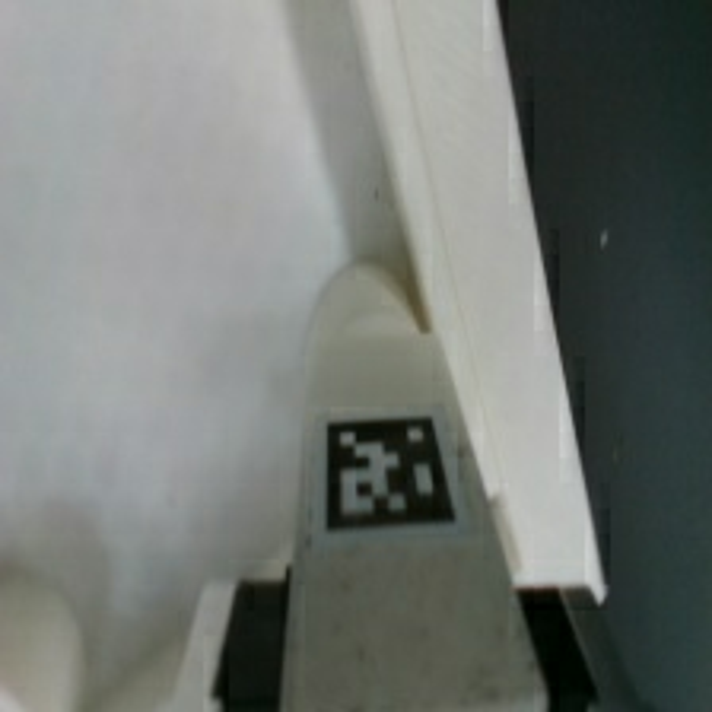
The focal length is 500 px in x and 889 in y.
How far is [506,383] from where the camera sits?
0.126m

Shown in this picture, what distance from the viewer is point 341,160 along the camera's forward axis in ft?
0.452

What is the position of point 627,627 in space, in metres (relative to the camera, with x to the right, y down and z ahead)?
(0.097, 0.057, 0.184)

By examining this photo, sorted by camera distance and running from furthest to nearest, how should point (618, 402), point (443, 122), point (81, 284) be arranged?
point (618, 402), point (81, 284), point (443, 122)

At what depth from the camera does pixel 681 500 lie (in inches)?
6.93

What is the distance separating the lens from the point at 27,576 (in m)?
0.148

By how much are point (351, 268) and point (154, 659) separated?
0.307 ft

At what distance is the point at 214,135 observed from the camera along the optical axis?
0.435 ft

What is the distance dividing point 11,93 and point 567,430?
0.488 feet

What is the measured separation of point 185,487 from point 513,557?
0.313 feet

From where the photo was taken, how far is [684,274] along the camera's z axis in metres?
0.159

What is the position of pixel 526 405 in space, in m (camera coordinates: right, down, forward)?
(0.042, 0.008, 0.128)

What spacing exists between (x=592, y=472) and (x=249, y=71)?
0.130 meters

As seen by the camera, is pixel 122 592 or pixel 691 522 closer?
pixel 122 592

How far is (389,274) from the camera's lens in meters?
0.143

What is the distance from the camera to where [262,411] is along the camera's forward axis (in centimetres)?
14.9

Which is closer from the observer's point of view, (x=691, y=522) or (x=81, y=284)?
(x=81, y=284)

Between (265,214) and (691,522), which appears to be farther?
(691,522)

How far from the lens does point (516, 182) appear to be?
0.116 metres

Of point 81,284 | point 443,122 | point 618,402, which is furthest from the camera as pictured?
point 618,402

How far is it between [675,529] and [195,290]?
0.551ft

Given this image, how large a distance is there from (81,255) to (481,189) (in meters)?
0.104

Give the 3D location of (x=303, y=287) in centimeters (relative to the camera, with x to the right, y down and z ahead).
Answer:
(-1.6, -1.0, 14.3)
